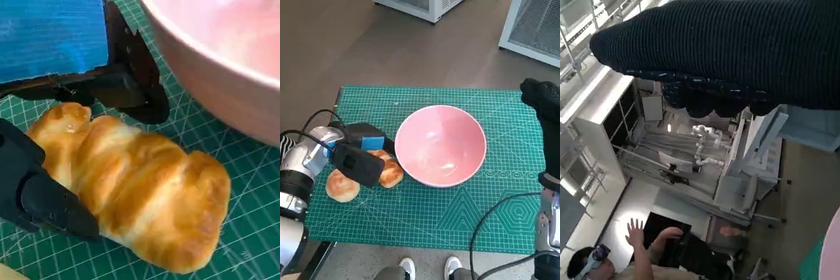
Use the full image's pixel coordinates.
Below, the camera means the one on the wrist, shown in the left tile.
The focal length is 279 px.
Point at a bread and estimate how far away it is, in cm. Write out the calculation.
Location: (137, 189)
Edge pixels: (102, 235), (146, 132)
Size in the image = sqrt((146 - 102)**2 + (235 - 132)**2) = 112 px
Real size ~ 5.5 cm
Distance from the camera = focal length * real size / size in the image = 279 * 5.5 / 112 = 13.7 cm
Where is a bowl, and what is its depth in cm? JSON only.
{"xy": [237, 47], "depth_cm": 19.9}
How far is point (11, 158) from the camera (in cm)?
8.8
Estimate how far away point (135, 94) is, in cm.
13.3
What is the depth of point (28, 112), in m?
0.216
